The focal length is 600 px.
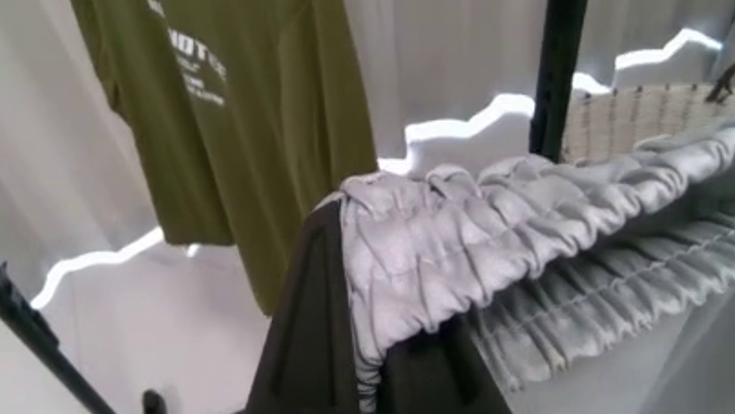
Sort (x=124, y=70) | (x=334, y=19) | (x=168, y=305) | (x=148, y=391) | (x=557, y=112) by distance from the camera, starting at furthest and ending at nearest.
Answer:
(x=168, y=305) → (x=148, y=391) → (x=557, y=112) → (x=124, y=70) → (x=334, y=19)

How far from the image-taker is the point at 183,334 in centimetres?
125.2

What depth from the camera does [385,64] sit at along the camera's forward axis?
145.4cm

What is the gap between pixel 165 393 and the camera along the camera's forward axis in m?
1.15

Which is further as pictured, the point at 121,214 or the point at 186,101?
the point at 121,214

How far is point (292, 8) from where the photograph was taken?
0.46 meters

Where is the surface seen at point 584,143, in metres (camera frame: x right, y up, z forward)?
(0.361, 0.106, 1.057)

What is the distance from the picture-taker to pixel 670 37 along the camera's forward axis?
1877mm

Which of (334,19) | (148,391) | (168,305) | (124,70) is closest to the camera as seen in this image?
(334,19)

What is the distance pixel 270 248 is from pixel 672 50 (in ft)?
5.37

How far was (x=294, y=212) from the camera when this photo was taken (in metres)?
0.64

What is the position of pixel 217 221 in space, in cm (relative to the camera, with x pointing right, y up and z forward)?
(-19.7, -1.9, 77.0)

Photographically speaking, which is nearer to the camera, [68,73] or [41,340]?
[41,340]

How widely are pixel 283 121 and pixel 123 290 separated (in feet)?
3.28

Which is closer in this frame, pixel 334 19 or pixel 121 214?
pixel 334 19

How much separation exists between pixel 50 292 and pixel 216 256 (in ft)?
1.38

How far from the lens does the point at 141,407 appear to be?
3.701ft

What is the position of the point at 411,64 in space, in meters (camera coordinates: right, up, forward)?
(0.103, 0.348, 1.507)

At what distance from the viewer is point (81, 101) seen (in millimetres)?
1204

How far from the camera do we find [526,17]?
158.4 centimetres

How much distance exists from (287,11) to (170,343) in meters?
0.96

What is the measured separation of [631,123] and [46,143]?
1134mm

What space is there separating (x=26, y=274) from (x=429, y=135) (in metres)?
1.09
